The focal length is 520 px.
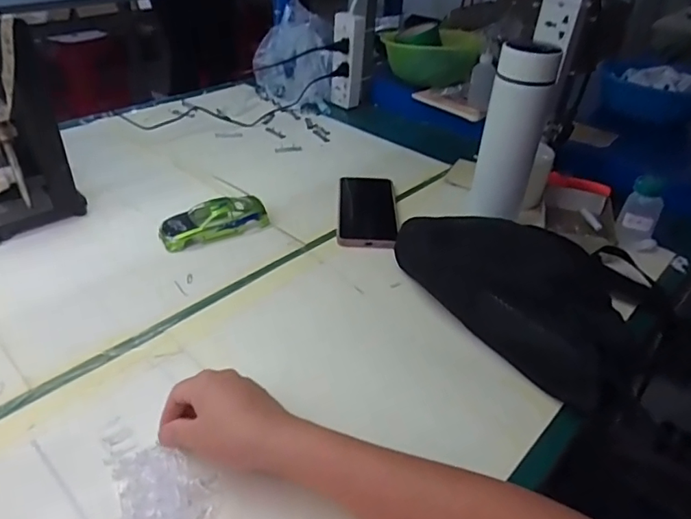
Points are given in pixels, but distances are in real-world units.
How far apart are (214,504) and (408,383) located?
193mm

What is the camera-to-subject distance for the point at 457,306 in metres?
0.522

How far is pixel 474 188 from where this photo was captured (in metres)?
0.656

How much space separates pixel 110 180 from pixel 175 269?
216 mm

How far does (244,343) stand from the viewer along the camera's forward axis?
1.660 feet

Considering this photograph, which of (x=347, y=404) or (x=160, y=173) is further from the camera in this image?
(x=160, y=173)

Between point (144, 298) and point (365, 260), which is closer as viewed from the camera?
point (144, 298)

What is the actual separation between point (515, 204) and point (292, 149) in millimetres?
366

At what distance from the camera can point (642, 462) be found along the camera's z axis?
95.0cm

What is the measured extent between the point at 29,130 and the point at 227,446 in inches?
17.89

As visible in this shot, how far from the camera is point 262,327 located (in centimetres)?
52.3

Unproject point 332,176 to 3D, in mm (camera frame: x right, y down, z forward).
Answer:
(-19, -119, 754)

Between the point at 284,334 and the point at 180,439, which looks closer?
the point at 180,439

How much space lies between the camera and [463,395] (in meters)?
0.456

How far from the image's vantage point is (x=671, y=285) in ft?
1.982

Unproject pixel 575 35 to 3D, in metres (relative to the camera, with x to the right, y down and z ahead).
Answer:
(0.289, -0.281, 0.660)

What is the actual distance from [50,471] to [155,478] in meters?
0.081

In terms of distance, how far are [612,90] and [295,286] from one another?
25.80 inches

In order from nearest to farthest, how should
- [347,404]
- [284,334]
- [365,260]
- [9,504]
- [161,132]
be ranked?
1. [9,504]
2. [347,404]
3. [284,334]
4. [365,260]
5. [161,132]

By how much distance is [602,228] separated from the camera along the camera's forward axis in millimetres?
632

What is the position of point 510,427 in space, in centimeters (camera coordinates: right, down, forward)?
(13.4, 13.6, 42.6)

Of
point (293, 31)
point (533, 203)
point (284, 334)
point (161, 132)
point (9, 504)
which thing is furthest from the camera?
point (293, 31)

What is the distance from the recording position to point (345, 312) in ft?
1.788
